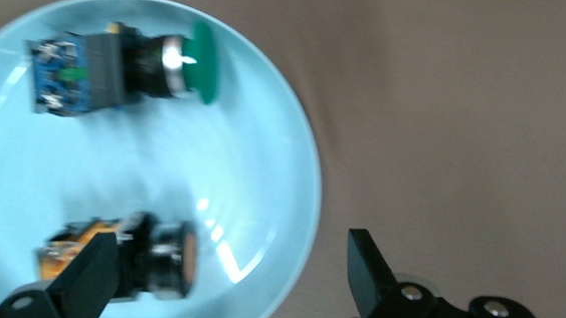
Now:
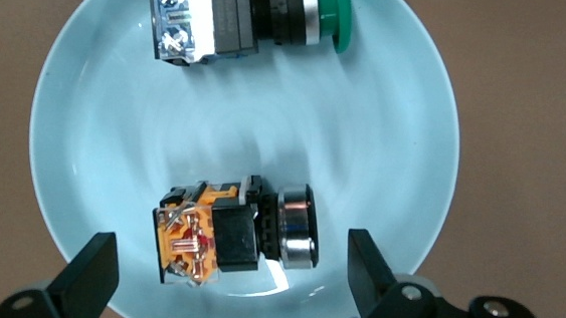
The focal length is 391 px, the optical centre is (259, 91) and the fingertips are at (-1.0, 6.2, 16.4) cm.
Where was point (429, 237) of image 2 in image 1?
[296, 265]
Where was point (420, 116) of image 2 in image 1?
[290, 158]
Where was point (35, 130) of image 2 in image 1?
out of view
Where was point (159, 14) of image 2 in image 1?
[39, 73]
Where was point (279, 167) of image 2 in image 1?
[167, 202]
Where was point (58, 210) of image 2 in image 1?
out of view
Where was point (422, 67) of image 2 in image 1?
[289, 115]
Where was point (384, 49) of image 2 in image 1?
[258, 97]
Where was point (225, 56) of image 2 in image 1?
[105, 109]
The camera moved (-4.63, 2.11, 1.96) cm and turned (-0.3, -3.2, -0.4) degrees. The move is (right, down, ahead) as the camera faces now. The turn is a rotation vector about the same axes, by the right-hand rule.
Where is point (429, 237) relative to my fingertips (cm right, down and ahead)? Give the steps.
In image 1: (296, 265)
Lens distortion: small
With the camera's turn undone = (296, 265) rotated by (0.3, 3.2, 0.4) degrees = (317, 264)
Parallax in x = 317 - 429 = -112 px
Pixels from centre = 317 - 259 = 58 px
Depth = (focal length * move right - pixels from centre * move ahead) / parallax = (391 * (-4.63) - 58 * 1.96) / (-112) = (-1810.33 - 113.68) / (-112) = -1924.01 / (-112) = 17.2 cm
Right of the camera = (x - centre x) * depth / focal length = (429 - 259) * 17.2 / 391 = 7.5 cm
Down from the camera = (y - centre y) * depth / focal length = (237 - 91) * 17.2 / 391 = 6.4 cm
From the fingertips = (right, down, depth) - fingertips = (7.5, 6.4, 17.2) - (-1.0, 6.2, 16.4) = (8.5, 0.2, 0.8) cm
If I closed now, would that point be between the fingertips? no
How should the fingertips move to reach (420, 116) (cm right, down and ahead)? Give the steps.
In image 1: (290, 158)
Lens distortion: small
With the camera's turn undone = (290, 158) rotated by (0.3, 3.2, 0.4) degrees = (312, 157)
Parallax in x = 312 - 420 = -108 px
Pixels from centre = 312 - 259 = 53 px
Depth = (focal length * move right - pixels from centre * move ahead) / parallax = (391 * (-4.63) - 53 * 1.96) / (-108) = (-1810.33 - 103.88) / (-108) = -1914.21 / (-108) = 17.7 cm
Right of the camera = (x - centre x) * depth / focal length = (420 - 259) * 17.7 / 391 = 7.3 cm
Down from the camera = (y - centre y) * depth / focal length = (116 - 91) * 17.7 / 391 = 1.1 cm
From the fingertips = (right, down, depth) - fingertips = (7.3, 1.1, 17.7) - (-1.0, 6.2, 16.4) = (8.3, -5.1, 1.3) cm
If I closed now, would that point be between the fingertips? no
